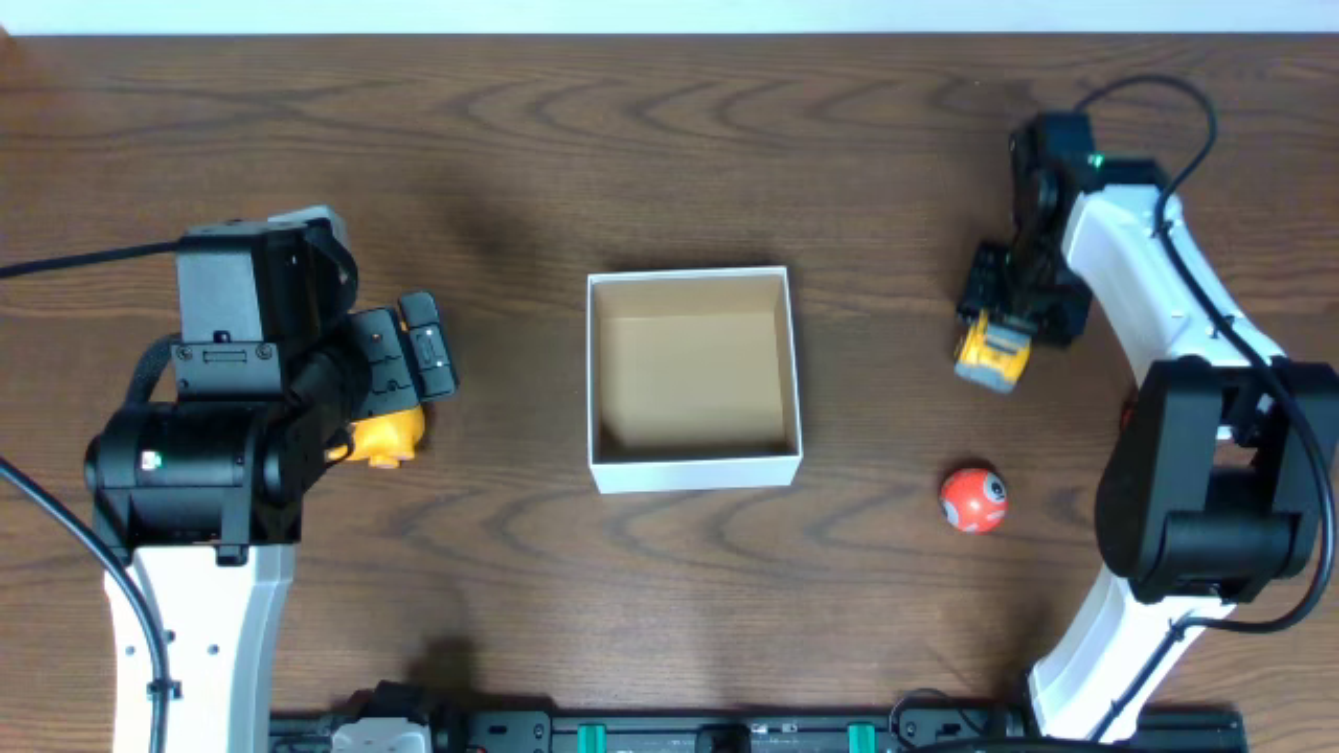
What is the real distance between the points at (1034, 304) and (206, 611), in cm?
64.5
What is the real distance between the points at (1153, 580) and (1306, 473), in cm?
9.2
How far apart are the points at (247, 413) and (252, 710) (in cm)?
12.9
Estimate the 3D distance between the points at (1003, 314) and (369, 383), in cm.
52.3
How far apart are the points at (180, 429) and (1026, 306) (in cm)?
63.8
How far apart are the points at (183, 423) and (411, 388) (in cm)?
18.1
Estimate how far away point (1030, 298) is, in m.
0.775
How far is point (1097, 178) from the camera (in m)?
0.635
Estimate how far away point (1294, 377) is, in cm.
48.2
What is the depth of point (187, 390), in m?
0.452
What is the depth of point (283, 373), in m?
0.452
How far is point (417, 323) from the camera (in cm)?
59.8
